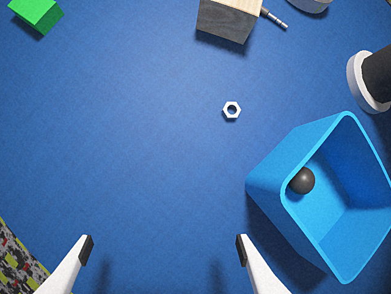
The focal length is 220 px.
How far is the ball near (x=302, y=182) from the end of the gripper fingers, in centimeters? about 14.0 centimeters
How far is the nut near (x=234, y=107) from the end of the gripper fingers, in centimeters? about 14.6 centimeters
How far is the bin near (x=337, y=197) from the end of the gripper fingers, in centimeters? about 21.3 centimeters
How far is the block near (x=228, y=18) from the end of the gripper fingers, in centimeters? about 20.3 centimeters
How far is the plug near (x=272, y=17) from the end of the gripper fingers, in centimeters? about 26.7 centimeters
